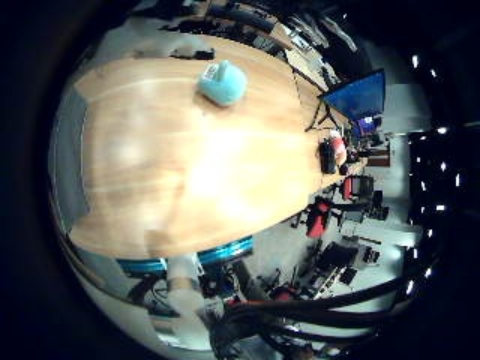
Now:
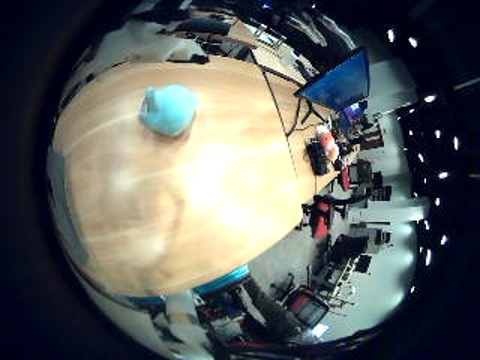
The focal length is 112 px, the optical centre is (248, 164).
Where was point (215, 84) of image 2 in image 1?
[255, 74]
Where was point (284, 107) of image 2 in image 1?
[305, 106]
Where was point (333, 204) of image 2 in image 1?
[332, 208]
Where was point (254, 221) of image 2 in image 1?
[269, 193]
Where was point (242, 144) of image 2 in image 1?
[271, 127]
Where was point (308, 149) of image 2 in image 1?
[320, 147]
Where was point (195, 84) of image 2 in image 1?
[240, 70]
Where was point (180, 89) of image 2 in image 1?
[237, 70]
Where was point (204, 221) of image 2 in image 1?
[232, 182]
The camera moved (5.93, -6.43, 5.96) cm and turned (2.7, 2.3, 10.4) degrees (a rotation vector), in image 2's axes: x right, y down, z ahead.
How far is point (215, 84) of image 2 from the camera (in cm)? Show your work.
Match in image 1: (255, 74)
Lens distortion: too large to triangulate
Estimated depth ~ 30.9 cm
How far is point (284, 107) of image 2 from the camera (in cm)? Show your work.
Match in image 1: (305, 106)
Lens distortion: too large to triangulate
Estimated depth ~ 54.6 cm
